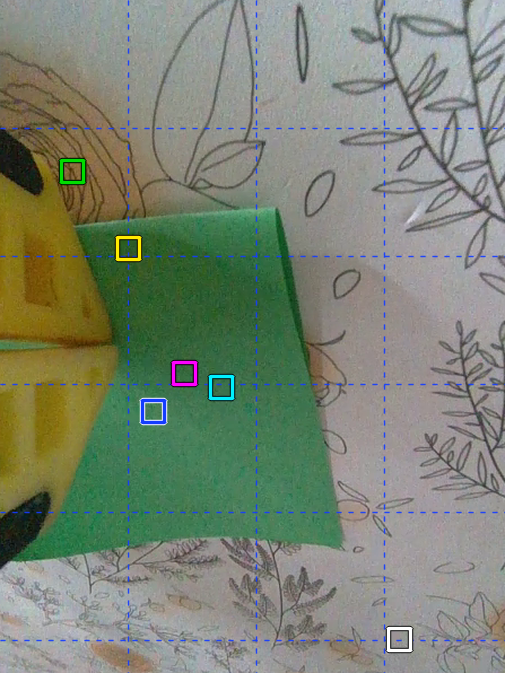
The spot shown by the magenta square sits 92 mm from the camera.
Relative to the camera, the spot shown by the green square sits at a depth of 72 mm.
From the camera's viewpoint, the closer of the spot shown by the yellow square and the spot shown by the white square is the spot shown by the yellow square.
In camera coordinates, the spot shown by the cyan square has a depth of 92 mm.
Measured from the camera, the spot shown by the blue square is 102 mm away.
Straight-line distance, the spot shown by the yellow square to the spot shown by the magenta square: 29 mm.
